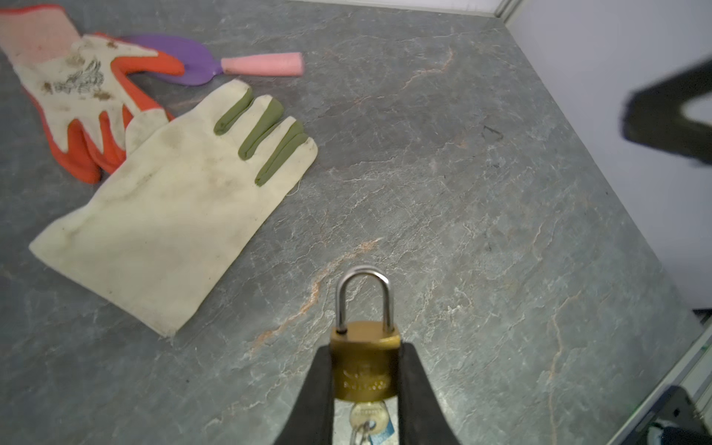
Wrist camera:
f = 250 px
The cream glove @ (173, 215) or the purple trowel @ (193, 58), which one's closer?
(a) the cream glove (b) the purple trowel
(a)
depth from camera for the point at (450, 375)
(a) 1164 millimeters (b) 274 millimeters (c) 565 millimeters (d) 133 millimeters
(b)
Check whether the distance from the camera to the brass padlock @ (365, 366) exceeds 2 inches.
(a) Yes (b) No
(a)
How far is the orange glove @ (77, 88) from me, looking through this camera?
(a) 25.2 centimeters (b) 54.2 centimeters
(a)
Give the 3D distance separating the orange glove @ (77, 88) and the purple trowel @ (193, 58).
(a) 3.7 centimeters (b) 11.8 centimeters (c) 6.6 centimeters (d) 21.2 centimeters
(b)
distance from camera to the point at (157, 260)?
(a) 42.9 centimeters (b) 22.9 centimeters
(b)
